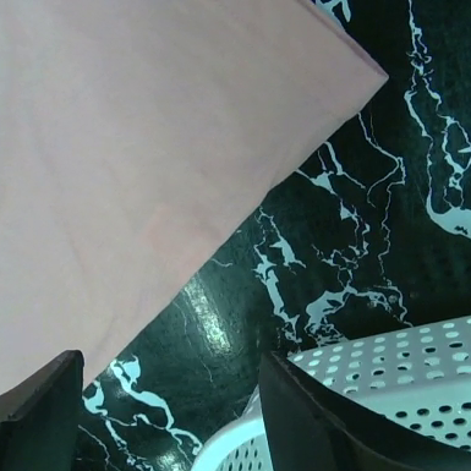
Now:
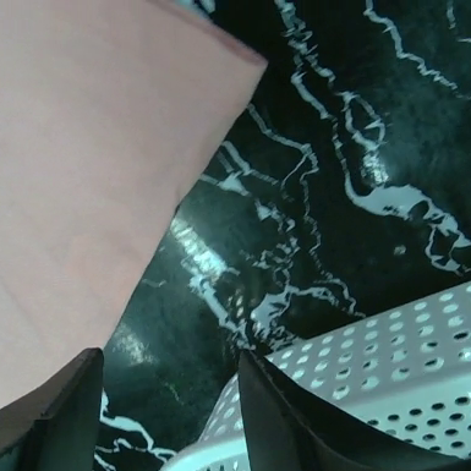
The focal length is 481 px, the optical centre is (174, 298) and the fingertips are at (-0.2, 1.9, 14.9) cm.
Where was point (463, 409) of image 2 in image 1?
out of view
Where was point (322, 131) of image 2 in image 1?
[418, 147]
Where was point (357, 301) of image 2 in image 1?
[408, 311]
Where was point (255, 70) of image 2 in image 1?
[377, 80]
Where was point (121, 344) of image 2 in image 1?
[171, 318]
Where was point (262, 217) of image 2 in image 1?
[343, 217]
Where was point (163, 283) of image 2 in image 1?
[230, 264]
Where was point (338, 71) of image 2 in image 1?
[445, 97]
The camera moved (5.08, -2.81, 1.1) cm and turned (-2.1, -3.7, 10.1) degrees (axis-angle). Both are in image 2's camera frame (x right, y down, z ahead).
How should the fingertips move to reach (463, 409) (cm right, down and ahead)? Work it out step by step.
In image 1: out of view, so can't triangulate
Estimated depth ≈ 25.5 cm
Right of the camera ≈ 15.5 cm
Down from the camera ≈ 5.9 cm
From the fingertips = (right, down, depth) - fingertips = (15.5, 5.9, 25.5) - (-0.2, 1.9, 14.9) = (15.7, 4.0, 10.6) cm
Would closing now pinch that exact spot? no
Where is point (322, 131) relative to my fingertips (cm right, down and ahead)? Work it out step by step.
In image 1: (418, 147)
Lens distortion: small
Corrected for the turn = (418, 147) rotated by (2.1, 3.7, -10.1) degrees = (428, 76)
Disparity in x = 428 - 322 = 106 px
Pixels from centre = 428 - 174 = 254 px
Depth = (focal length * move right - pixels from centre * move ahead) / disparity = (481 * 5.08 - 254 * 1.1) / 106 = (2443.48 - 279.4) / 106 = 2164.08 / 106 = 20.4 cm
Right of the camera = (x - centre x) * depth / focal length = (322 - 174) * 20.4 / 481 = 6.3 cm
Down from the camera = (y - centre y) * depth / focal length = (131 - 298) * 20.4 / 481 = -7.1 cm
From the fingertips = (right, down, depth) - fingertips = (6.3, -7.1, 20.4) - (-0.2, 1.9, 14.9) = (6.5, -9.0, 5.5) cm
Would closing now pinch that exact spot? no
